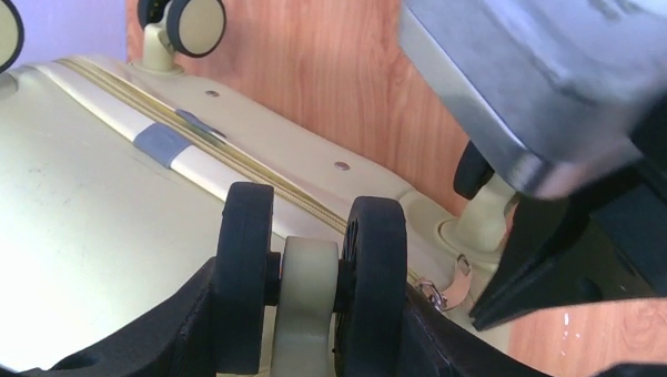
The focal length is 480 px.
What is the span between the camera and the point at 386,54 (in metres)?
0.387

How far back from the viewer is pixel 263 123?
321 mm

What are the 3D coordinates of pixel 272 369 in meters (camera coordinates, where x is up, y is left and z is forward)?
(-0.047, 0.016, 0.122)

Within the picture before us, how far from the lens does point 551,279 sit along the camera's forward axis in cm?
15.1

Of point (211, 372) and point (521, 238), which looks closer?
point (211, 372)

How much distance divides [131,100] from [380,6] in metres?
0.203

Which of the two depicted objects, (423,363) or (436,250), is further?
(436,250)

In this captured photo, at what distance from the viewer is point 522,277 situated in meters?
0.165

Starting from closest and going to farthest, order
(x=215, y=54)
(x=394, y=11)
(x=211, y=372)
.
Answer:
(x=211, y=372)
(x=394, y=11)
(x=215, y=54)

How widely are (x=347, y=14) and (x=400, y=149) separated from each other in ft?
0.389

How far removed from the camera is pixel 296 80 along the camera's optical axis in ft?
1.428

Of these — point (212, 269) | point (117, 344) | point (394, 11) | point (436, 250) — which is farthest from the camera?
point (394, 11)

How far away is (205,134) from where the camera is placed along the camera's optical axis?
0.906 ft

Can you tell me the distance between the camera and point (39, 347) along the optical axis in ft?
0.620

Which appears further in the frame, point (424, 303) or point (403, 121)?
point (403, 121)

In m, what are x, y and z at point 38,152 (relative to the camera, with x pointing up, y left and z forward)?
(0.019, 0.156, 0.249)

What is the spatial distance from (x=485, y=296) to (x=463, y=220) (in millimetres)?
77

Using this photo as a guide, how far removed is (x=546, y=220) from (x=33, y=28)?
0.511 m

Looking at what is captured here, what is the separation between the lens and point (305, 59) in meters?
0.427

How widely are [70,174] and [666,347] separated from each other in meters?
0.375

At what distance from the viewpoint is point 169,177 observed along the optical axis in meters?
0.240

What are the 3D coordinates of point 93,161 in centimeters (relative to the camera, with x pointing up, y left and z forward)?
(1.4, 12.5, 24.7)

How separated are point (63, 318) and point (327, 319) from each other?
0.416 feet
